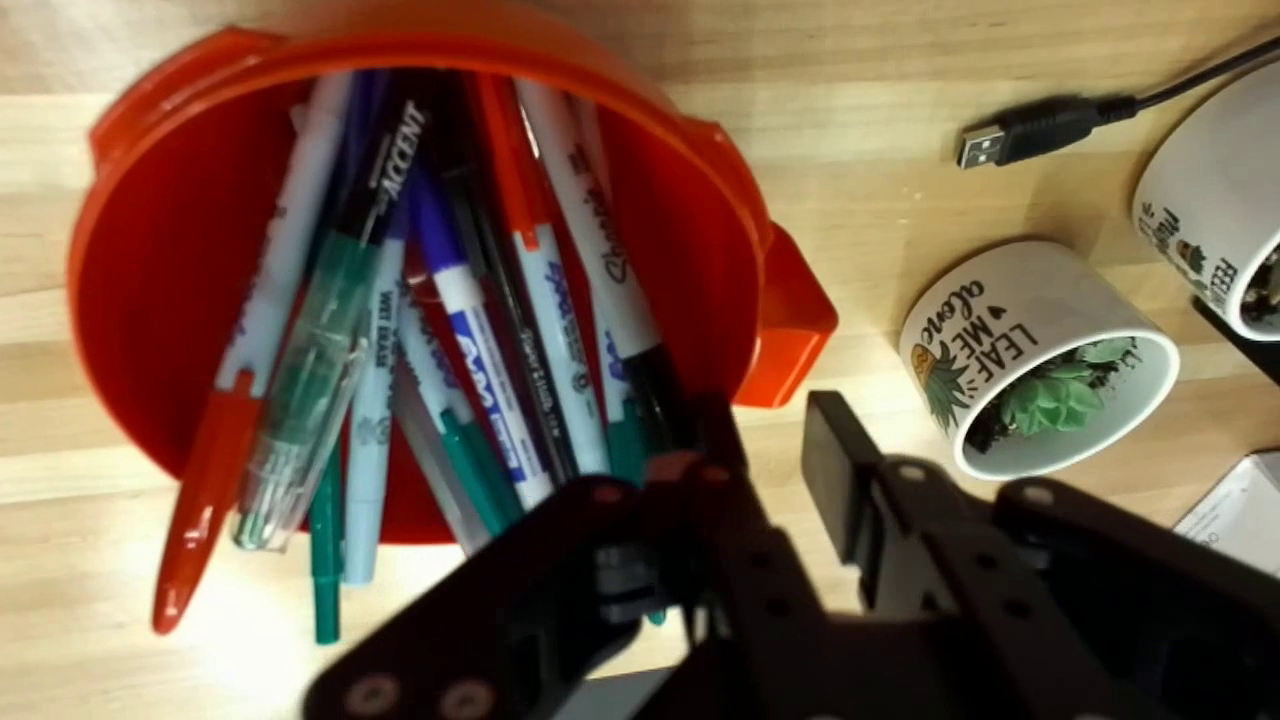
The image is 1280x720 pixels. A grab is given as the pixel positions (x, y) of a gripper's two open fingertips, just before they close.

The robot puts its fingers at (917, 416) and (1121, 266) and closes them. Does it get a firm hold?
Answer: Yes

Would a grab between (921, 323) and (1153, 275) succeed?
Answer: No

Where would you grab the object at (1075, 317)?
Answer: [[913, 413], [1132, 280]]

